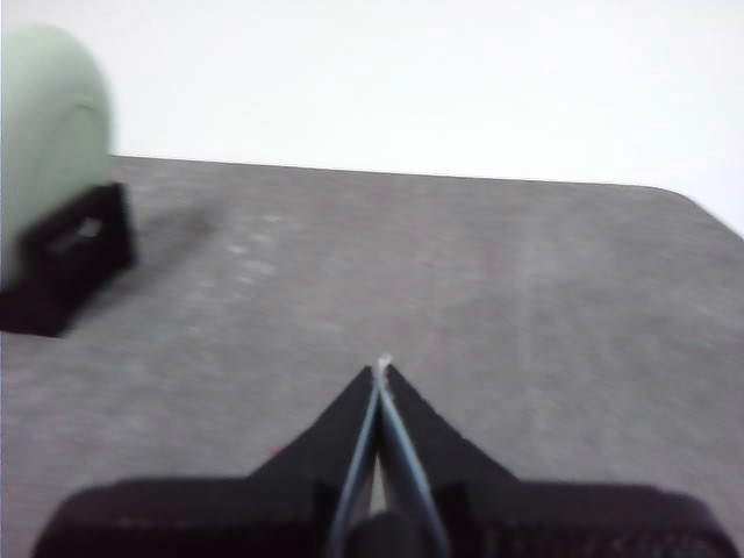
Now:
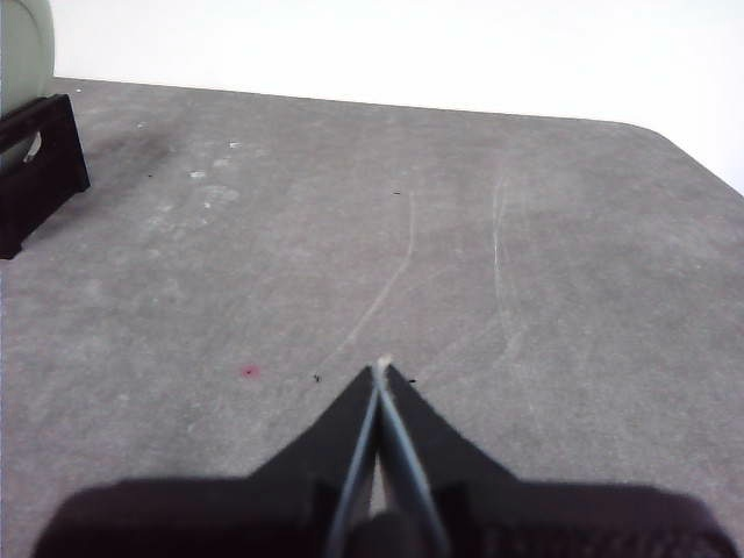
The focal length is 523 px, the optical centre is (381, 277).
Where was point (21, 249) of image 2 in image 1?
[70, 328]
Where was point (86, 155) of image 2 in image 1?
[134, 233]
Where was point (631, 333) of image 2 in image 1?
[663, 411]
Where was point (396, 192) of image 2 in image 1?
[425, 263]
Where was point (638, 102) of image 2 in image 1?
[666, 167]
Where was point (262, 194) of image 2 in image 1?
[296, 268]
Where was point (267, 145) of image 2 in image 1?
[302, 219]
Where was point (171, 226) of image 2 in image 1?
[211, 301]
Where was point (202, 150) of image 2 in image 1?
[243, 225]
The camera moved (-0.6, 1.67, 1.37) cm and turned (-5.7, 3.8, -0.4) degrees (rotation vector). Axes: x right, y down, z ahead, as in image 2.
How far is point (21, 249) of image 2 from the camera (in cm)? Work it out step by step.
Match in image 1: (70, 328)
Lens distortion: small
Corrected for the turn = (70, 328) rotated by (5.7, -3.8, 0.4) degrees = (22, 274)
Parallax in y = 274 − 249 = 25 px
Pixels from centre = 274 − 277 = -3 px
Depth = (focal length × move down − pixels from centre × move ahead) ÷ parallax = (523 × 1.67 − (-3) × 1.37) ÷ 25 = (873.41 − (-4.11)) ÷ 25 = 877.52 ÷ 25 = 35.1 cm
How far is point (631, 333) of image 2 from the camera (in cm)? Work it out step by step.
Match in image 1: (663, 411)
Lens distortion: small
Corrected for the turn = (663, 411) rotated by (5.7, -3.8, 0.4) degrees = (614, 355)
Parallax in y = 355 − 333 = 22 px
Pixels from centre = 355 − 277 = 78 px
Depth = (focal length × move down − pixels from centre × move ahead) ÷ parallax = (523 × 1.67 − 78 × 1.37) ÷ 22 = (873.41 − 106.86) ÷ 22 = 766.55 ÷ 22 = 34.8 cm
